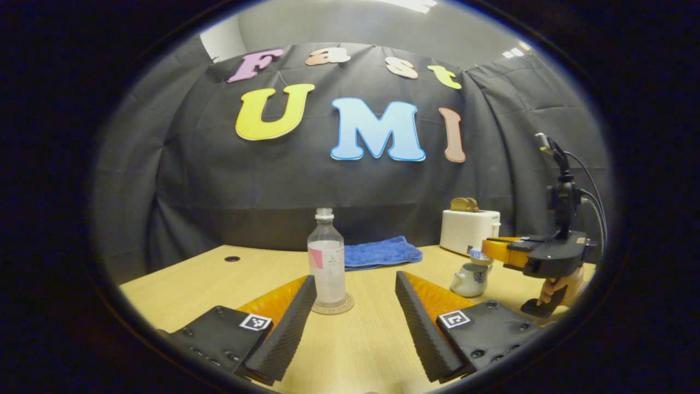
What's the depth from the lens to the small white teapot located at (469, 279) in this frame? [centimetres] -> 26.1
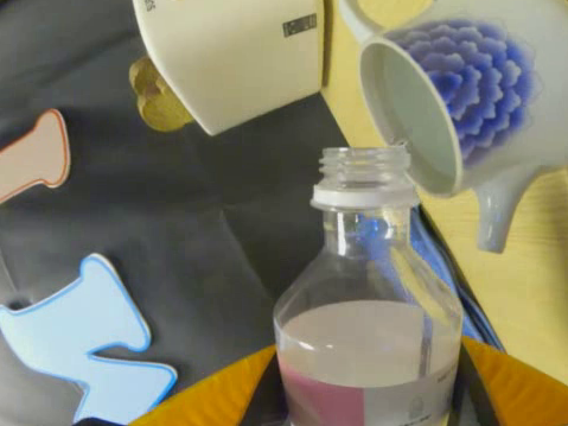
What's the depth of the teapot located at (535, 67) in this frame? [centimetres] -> 8.3
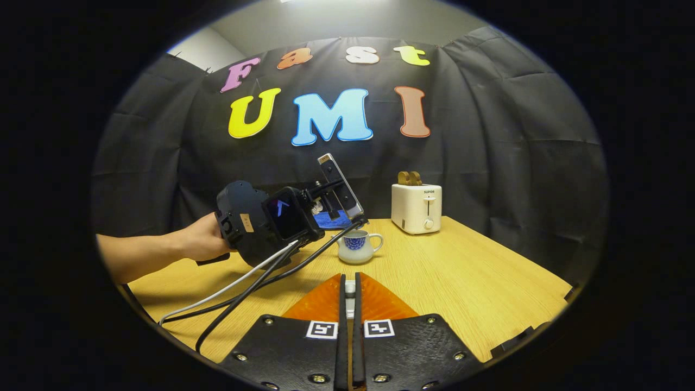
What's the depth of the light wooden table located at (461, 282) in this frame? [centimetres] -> 21.6
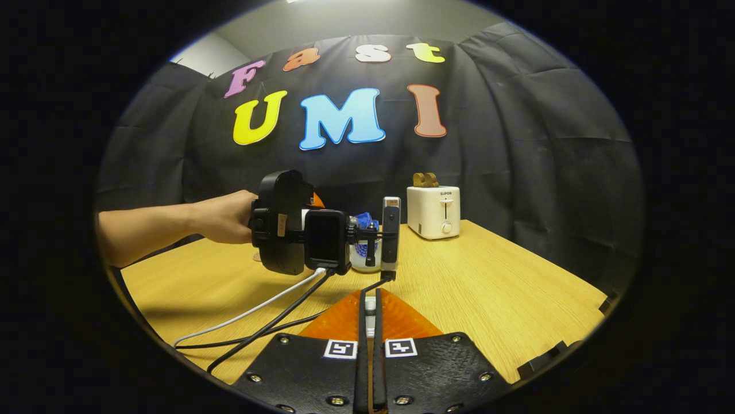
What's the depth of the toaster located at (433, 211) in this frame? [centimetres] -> 48.4
